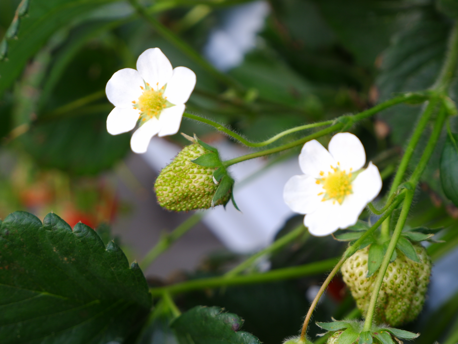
length of the green stem seen at <405, 214>: 6.2 centimetres
width across the white strawberry flower seen at <148, 98>: 2.4 centimetres
gripper opening for the cream colored unripe strawberry seen at <190, 181>: 1.6 centimetres
width of the green unripe strawberry seen at <393, 285> in scene: 2.3 centimetres
the cream colored unripe strawberry seen at <190, 181>–the green unripe strawberry seen at <393, 285> distance: 6.2 centimetres
distance camera to the white strawberry flower seen at <148, 98>: 15.8 centimetres
sensor-to-green unripe strawberry seen at <393, 285> distance: 15.3 centimetres
